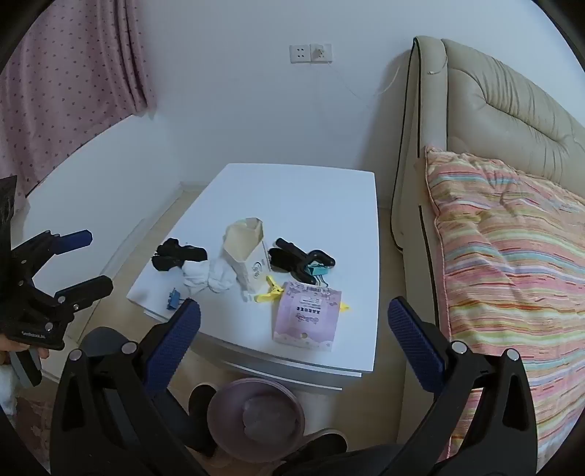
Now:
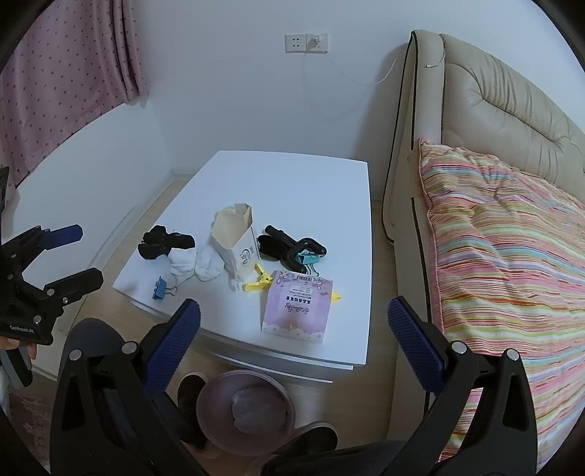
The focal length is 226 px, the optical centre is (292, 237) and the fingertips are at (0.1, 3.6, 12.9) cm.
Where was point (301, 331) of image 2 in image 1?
[310, 340]
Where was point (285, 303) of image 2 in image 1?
[295, 313]
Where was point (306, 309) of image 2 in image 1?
[315, 319]
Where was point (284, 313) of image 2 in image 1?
[294, 323]
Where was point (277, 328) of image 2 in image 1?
[287, 337]
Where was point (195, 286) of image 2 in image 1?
[208, 297]
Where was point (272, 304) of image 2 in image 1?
[283, 314]
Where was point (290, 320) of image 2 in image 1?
[300, 329]
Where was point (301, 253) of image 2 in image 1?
[310, 265]
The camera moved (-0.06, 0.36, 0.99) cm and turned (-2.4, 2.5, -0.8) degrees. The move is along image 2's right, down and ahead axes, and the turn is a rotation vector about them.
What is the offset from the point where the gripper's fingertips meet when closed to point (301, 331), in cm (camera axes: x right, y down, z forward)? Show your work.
Same point in image 1: (310, 340)
Lens distortion: small
Without the rotation = (310, 340) rotated by (2.4, -2.5, 0.8) degrees = (299, 329)
Parallax in x = 299 - 301 = -2 px, too small to triangulate
Estimated depth ≈ 21.1 cm
Right of the camera ≈ 0.8 cm
Down from the camera ≈ 9.4 cm
From the fingertips = (right, down, depth) - fingertips = (0.8, 9.4, 21.1) - (0.1, 3.6, 12.9) = (0.7, 5.8, 8.2) cm
Between the fingers? no
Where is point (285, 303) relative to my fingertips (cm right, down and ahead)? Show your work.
Same point in image 1: (295, 313)
Lens distortion: small
Without the rotation = (295, 313) rotated by (2.4, -2.5, 0.8) degrees = (284, 303)
Parallax in x = 284 - 285 = -1 px, too small to triangulate
Estimated depth ≈ 21.8 cm
Right of the camera ≈ -0.7 cm
Down from the camera ≈ 6.6 cm
From the fingertips = (right, down, depth) - fingertips = (-0.7, 6.6, 21.8) - (0.1, 3.6, 12.9) = (-0.8, 3.0, 8.9) cm
Between the fingers? no
